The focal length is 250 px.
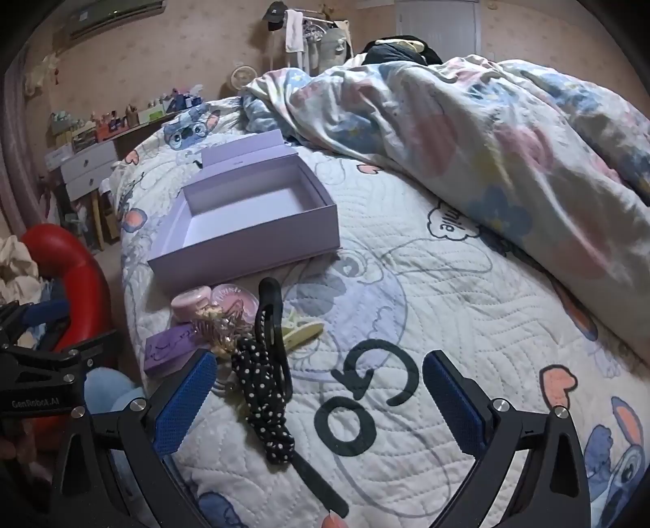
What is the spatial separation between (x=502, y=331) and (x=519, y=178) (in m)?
0.213

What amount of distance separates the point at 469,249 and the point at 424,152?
0.656 feet

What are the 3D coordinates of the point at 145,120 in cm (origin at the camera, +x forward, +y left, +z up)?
(112.5, 117.9, 105.6)

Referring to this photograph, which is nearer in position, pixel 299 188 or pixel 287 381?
pixel 287 381

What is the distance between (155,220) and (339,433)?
0.452 metres

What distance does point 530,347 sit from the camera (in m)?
0.184

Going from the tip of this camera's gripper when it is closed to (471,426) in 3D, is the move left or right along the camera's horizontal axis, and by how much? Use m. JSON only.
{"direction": "right", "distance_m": 0.048}

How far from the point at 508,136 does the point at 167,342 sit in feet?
1.634

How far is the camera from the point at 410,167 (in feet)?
1.338

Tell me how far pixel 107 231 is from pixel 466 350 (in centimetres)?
190.6

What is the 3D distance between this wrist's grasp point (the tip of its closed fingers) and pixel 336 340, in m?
0.096

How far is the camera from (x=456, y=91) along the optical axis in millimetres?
296

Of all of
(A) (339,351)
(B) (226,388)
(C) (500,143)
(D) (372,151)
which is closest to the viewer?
(B) (226,388)

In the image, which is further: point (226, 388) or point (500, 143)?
point (500, 143)

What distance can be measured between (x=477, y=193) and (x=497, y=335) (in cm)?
21.6

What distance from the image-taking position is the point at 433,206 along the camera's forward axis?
37.7 cm

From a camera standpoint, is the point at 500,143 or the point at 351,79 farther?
the point at 351,79

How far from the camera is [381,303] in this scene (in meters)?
0.252

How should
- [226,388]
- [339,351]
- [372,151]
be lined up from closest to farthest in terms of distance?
[226,388]
[339,351]
[372,151]

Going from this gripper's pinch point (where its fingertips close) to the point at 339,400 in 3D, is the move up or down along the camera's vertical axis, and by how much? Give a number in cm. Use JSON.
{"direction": "down", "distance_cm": 6.1}

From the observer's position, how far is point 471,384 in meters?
0.075

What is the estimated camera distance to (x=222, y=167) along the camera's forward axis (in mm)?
444

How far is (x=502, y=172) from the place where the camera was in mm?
260

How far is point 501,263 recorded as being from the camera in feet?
0.887

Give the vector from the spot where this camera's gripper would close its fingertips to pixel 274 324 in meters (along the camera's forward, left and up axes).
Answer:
(0.067, 0.038, -0.001)

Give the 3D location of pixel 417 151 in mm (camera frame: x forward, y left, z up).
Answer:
(384, -173, 226)

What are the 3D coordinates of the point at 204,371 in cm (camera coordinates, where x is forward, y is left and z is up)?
(9.6, 5.1, -4.2)
